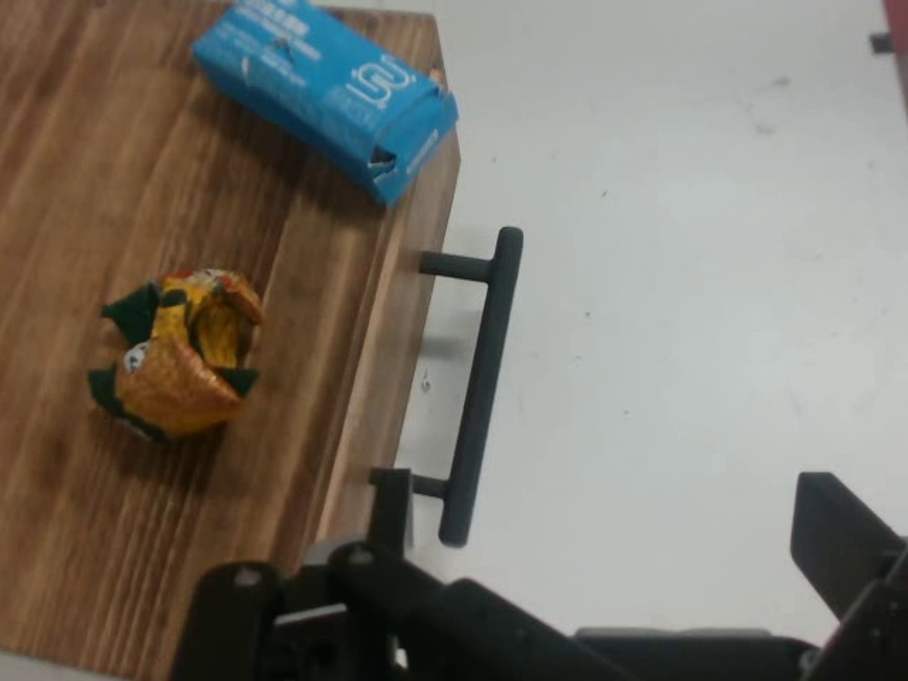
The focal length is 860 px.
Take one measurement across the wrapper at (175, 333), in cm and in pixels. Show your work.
True size ≈ 7.4 cm
Edges: (167, 442), (181, 272)
Size in pixels = √((181 − 167)² + (442 − 272)²) = 171 px
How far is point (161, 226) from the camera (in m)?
0.431
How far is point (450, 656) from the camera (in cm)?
10.6
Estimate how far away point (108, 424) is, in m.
0.394
